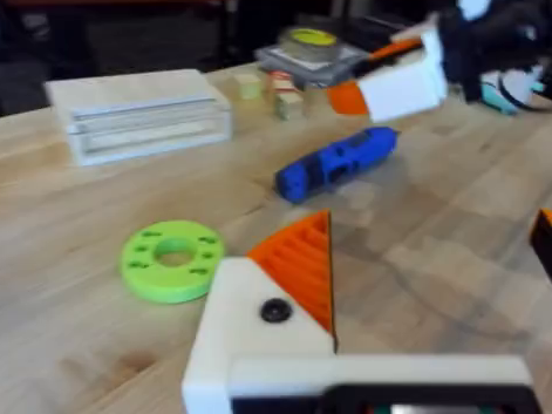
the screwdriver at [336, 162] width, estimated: 5.0 cm
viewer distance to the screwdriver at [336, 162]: 51.2 cm
